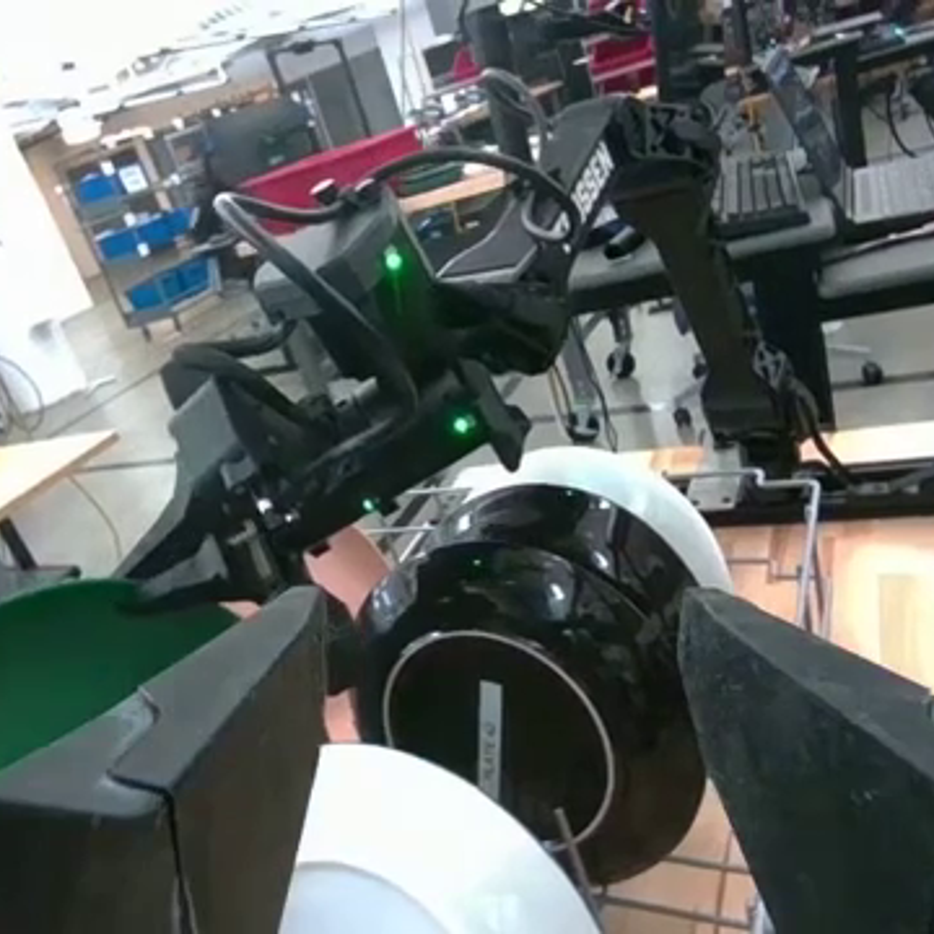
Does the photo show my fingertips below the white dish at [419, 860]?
no
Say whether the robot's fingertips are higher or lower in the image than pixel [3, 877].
higher
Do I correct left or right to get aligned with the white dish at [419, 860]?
left
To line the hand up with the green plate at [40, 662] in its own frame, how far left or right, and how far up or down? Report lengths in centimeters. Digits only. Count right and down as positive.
(-19.7, 16.5)
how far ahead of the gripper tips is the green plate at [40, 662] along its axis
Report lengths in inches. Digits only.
9.7
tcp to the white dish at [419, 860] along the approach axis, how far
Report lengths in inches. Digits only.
6.2
